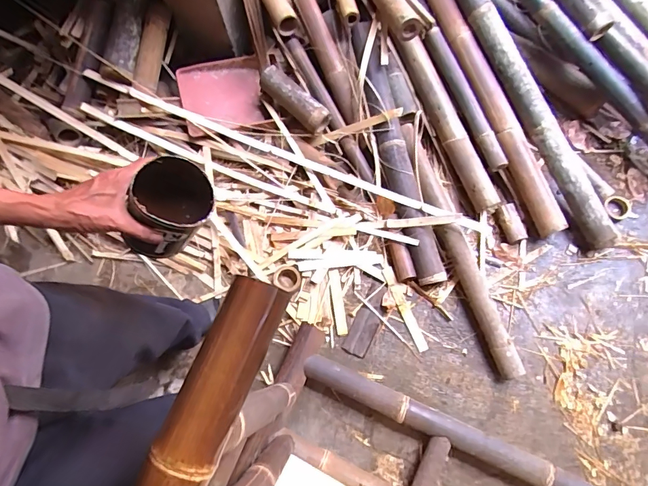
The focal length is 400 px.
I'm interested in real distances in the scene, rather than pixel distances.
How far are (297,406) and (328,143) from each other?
0.861m

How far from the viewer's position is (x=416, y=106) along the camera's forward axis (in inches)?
52.31

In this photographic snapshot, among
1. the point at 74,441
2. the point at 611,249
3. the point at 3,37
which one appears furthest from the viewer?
the point at 3,37

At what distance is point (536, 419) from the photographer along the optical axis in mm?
1145

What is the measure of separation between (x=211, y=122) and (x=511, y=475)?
137.6cm

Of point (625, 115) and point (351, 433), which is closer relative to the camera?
point (351, 433)

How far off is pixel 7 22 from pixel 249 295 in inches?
69.45

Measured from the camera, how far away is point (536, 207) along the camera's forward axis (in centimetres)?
122.4

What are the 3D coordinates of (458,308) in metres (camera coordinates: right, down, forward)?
(0.420, 0.204, 1.247)

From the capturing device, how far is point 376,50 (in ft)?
4.617

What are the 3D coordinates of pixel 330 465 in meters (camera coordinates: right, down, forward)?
(0.017, 0.595, 1.068)

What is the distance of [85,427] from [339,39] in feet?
4.425

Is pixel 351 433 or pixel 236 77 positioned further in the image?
pixel 236 77

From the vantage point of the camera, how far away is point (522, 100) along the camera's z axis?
1.221 m

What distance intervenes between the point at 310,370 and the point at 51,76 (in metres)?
1.495

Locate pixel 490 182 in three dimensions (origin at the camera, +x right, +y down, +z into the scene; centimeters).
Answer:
(53.5, -19.5, 128.5)

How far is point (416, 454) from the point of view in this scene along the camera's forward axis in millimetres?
1108

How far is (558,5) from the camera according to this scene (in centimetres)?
122.8

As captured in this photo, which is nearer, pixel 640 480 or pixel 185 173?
pixel 185 173

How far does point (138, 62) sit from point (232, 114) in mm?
352

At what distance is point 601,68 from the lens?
1.250 meters

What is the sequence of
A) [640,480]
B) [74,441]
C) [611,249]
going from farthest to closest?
[611,249] → [640,480] → [74,441]

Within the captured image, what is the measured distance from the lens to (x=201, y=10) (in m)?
1.285
